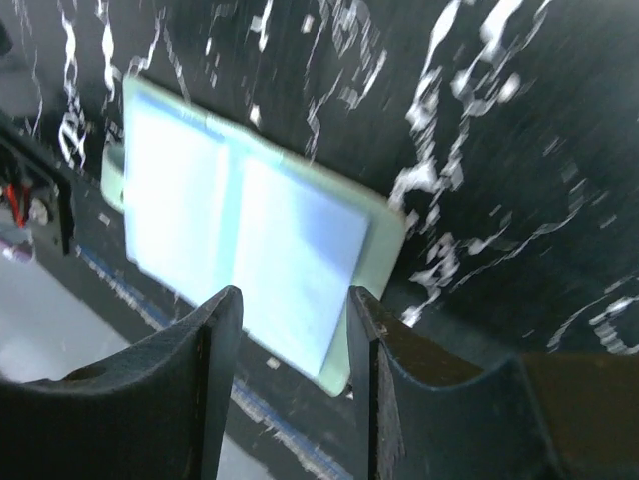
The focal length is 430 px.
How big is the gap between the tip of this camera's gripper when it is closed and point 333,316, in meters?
0.045

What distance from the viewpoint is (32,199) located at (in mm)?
323

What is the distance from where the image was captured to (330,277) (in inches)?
7.16

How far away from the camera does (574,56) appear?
11.4 centimetres

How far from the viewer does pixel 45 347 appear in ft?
1.502

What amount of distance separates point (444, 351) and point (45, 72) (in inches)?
11.02

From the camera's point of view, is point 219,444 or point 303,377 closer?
point 219,444

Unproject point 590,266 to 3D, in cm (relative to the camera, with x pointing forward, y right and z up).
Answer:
(13.1, 8.2, -0.8)

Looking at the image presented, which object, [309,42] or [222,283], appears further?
[222,283]

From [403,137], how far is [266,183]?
0.206 ft

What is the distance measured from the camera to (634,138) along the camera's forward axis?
0.114m

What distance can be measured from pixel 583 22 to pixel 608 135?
0.030 meters

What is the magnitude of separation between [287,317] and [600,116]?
0.145m

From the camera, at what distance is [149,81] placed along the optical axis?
0.681 ft

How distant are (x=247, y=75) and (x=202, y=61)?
2.5 centimetres

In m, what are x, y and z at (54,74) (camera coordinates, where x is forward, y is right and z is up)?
(0.250, -0.155, 0.097)

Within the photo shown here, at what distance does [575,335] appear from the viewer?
14.1 cm

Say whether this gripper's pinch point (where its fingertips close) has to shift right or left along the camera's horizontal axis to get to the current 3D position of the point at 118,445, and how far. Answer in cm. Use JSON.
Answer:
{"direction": "left", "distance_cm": 1.6}

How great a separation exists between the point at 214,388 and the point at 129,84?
0.559ft

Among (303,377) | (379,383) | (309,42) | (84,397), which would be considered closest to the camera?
(84,397)

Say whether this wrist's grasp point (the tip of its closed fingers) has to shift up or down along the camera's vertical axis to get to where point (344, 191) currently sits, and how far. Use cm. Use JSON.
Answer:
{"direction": "up", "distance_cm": 3.8}

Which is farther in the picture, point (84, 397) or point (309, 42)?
point (309, 42)

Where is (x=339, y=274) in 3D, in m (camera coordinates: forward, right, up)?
(0.178, 0.008, -0.014)

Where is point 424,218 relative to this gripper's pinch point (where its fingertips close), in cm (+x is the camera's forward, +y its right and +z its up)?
(0.7, 4.7, 2.7)

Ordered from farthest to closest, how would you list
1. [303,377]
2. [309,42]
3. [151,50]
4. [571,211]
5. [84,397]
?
[303,377]
[151,50]
[309,42]
[571,211]
[84,397]

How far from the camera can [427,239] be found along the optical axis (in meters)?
0.158

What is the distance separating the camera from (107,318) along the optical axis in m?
0.338
